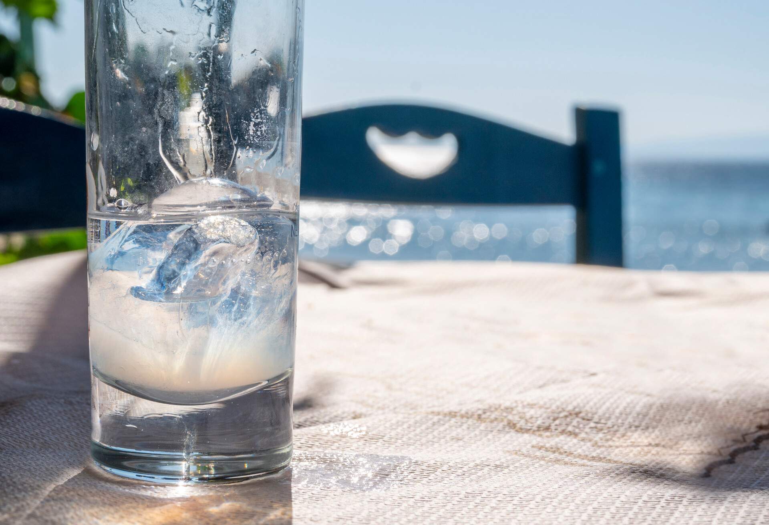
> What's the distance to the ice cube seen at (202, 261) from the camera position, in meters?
0.284
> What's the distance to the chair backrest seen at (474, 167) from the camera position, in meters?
0.762
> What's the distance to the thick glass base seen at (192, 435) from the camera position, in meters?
0.284
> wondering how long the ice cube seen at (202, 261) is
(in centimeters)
3.4
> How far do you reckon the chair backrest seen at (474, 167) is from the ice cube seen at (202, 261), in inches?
19.5
